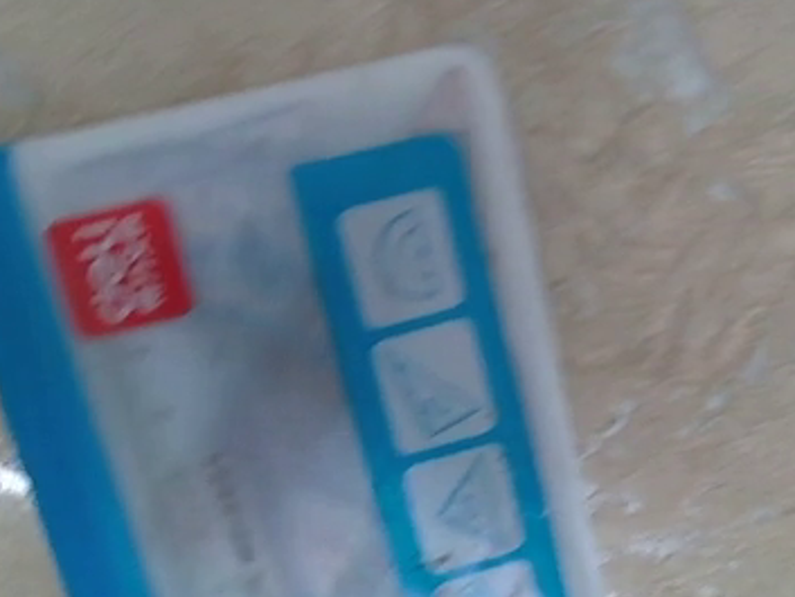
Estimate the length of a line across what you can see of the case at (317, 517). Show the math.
Physical span ~ 8.4 cm
Edge pixels: (60, 575), (575, 461)
Span in pixels = sqrt((575 - 60)**2 + (575 - 461)**2) = 527 px
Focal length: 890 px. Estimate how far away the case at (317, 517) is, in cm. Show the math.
Distance = focal length * physical span / span in pixels = 890 * 8.4 / 527 = 14.2 cm
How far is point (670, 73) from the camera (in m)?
0.139
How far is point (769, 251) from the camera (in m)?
0.146
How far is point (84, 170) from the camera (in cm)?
13.0
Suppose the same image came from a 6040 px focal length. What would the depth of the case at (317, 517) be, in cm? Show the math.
Distance = focal length * physical span / span in pixels = 6040 * 8.4 / 527 = 96.3 cm
